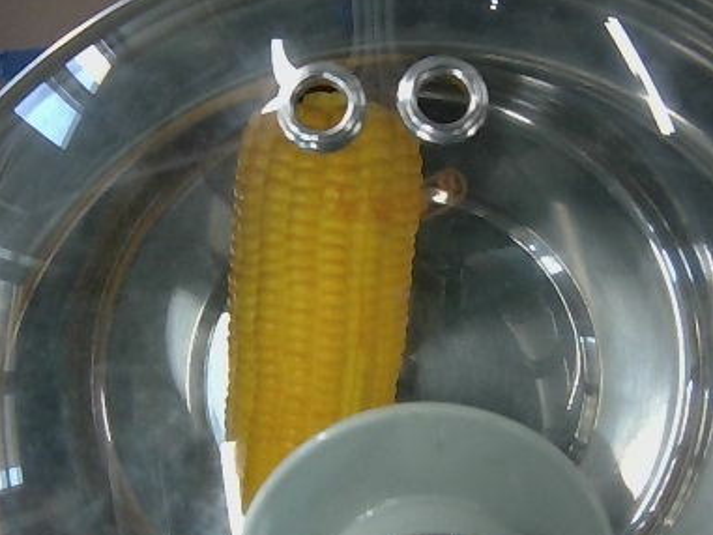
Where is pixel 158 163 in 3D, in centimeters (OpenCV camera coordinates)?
(-4.5, -2.4, 19.7)

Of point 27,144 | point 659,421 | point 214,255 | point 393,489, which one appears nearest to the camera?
point 393,489

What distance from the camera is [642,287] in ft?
0.88

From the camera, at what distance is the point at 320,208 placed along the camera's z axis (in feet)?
0.72

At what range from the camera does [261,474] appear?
0.24 metres

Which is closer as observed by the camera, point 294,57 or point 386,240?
point 294,57

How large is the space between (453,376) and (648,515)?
7.6 cm

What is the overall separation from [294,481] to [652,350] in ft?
0.53

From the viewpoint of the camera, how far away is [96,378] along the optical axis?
0.24 meters

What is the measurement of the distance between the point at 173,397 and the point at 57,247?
0.08 metres

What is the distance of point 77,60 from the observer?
0.553ft

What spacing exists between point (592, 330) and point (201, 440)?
0.13m

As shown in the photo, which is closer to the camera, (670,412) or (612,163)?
(612,163)

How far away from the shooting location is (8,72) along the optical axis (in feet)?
1.00

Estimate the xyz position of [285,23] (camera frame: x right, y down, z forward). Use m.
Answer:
(-0.015, -0.051, 0.181)

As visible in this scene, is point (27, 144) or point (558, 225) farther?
point (558, 225)

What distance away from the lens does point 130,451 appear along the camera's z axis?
0.827 feet

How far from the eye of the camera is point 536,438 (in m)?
0.15

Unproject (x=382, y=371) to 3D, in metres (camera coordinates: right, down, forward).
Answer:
(0.007, 0.028, 0.236)

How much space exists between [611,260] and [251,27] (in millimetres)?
145

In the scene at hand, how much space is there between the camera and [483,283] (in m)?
0.29

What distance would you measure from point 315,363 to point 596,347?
10.7cm

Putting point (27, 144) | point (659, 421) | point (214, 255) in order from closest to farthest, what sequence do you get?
1. point (27, 144)
2. point (214, 255)
3. point (659, 421)
